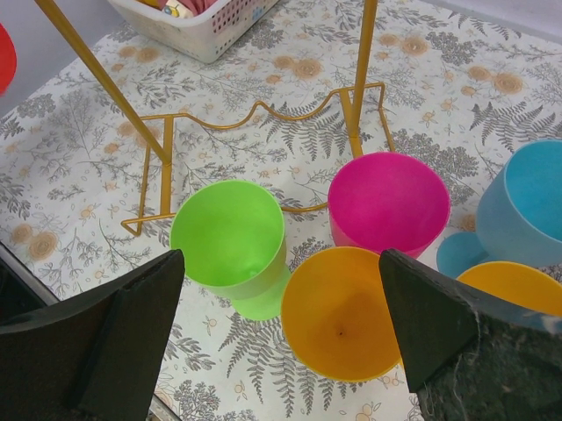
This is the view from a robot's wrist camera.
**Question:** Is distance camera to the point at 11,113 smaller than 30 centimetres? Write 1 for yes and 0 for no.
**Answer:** 0

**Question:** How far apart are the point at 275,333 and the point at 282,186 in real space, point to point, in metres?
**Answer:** 0.183 metres

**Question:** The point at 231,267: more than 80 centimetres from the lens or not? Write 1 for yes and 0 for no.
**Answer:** 0

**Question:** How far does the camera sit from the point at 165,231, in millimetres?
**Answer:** 435 millimetres

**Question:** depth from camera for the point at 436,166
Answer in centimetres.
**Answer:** 43.9 centimetres

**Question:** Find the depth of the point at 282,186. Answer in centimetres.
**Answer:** 44.8 centimetres

